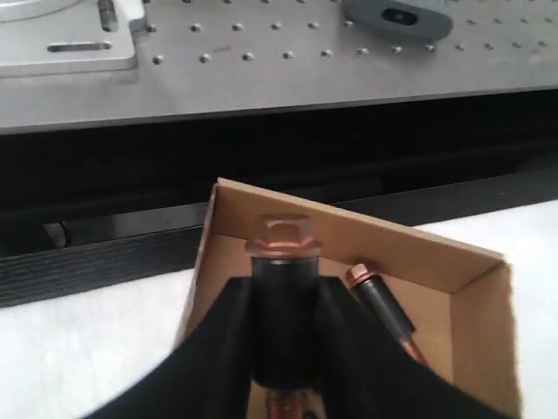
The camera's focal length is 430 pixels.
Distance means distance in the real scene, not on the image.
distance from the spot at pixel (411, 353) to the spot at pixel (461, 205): 12 centimeters
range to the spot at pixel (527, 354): 25 centimeters
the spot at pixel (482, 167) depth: 33 centimeters
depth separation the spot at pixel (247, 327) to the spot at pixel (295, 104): 13 centimeters
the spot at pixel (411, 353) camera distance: 22 centimeters
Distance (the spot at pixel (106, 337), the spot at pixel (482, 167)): 28 centimeters
